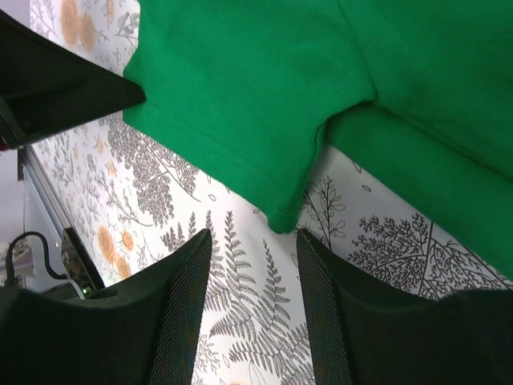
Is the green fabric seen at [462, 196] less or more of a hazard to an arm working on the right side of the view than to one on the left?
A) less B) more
B

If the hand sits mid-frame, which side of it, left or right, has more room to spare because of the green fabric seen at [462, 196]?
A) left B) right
A

